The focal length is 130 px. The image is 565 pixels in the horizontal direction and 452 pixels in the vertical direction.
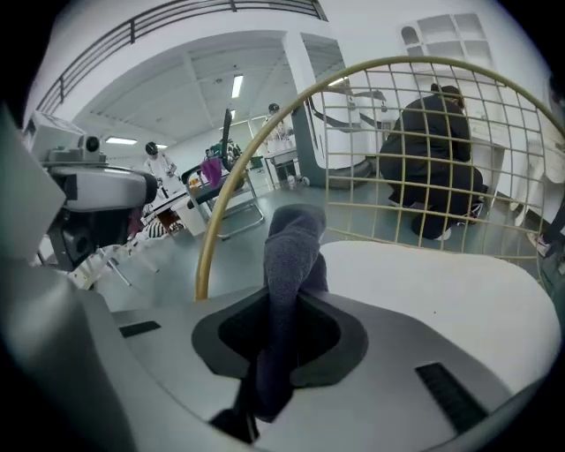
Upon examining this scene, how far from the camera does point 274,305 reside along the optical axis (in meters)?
0.087

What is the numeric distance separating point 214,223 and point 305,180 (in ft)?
5.515

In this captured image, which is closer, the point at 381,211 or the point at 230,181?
the point at 230,181

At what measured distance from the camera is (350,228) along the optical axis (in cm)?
90.8

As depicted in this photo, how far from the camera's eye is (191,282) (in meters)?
0.818

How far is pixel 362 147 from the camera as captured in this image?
127.6 cm

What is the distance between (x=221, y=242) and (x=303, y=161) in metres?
1.306

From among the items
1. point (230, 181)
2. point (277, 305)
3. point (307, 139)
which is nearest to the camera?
point (277, 305)

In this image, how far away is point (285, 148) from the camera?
1951 millimetres

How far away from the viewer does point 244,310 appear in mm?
70

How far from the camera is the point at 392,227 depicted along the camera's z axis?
2.570 ft

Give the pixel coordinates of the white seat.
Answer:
[424, 282]

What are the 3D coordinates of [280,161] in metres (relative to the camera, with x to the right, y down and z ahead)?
(-0.054, -0.925, 1.957)

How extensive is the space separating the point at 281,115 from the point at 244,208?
1590 mm

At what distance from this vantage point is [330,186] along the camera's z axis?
140.6 centimetres

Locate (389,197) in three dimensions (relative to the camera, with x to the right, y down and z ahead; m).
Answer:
(0.861, -0.203, 0.917)

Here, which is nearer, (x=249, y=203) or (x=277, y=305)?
(x=277, y=305)

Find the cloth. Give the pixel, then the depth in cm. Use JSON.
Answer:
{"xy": [290, 266], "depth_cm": 9.3}

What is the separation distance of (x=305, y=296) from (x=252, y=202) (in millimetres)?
1766
